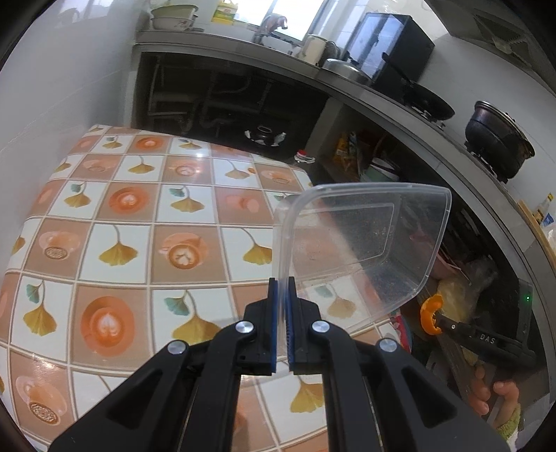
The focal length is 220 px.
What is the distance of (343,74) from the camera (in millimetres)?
797

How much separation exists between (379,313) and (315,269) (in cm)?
7.4

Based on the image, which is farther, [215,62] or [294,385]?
[215,62]

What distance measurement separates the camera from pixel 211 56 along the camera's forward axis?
28.13 inches

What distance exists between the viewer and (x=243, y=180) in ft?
1.358

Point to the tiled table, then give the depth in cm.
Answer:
(137, 225), 25.1 cm

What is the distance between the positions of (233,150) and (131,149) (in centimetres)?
24.1

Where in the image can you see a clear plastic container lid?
(358,243)

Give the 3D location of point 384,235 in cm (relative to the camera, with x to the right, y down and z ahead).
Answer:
(10.1, 0.8, 18.8)

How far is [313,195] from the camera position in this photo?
0.327 feet

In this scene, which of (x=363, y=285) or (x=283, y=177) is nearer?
(x=363, y=285)

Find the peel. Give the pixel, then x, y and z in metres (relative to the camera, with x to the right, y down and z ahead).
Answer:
[430,314], at (0.183, 0.104, 0.195)

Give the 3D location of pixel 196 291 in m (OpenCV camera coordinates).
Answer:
(-0.092, 0.074, 0.224)

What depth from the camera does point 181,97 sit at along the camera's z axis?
1.125 meters

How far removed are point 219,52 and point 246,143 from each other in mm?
536

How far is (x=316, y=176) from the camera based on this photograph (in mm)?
1132

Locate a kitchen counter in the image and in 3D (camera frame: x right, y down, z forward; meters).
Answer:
[277, 53], at (-0.001, -0.806, 0.773)

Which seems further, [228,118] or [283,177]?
[228,118]

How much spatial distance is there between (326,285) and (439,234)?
11.7 centimetres

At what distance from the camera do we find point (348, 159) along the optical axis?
0.964 metres

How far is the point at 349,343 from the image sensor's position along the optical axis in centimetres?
6.6
